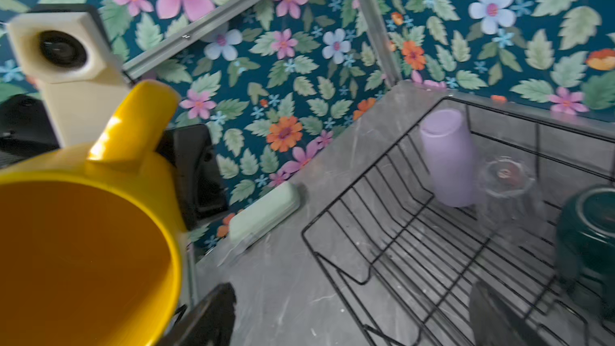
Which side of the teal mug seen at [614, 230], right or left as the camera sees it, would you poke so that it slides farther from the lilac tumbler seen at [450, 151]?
left
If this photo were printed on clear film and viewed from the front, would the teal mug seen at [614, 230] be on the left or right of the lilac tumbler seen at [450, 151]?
right
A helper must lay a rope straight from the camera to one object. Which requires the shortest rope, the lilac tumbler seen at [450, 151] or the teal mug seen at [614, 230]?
the teal mug
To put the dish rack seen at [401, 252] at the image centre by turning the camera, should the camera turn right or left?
right
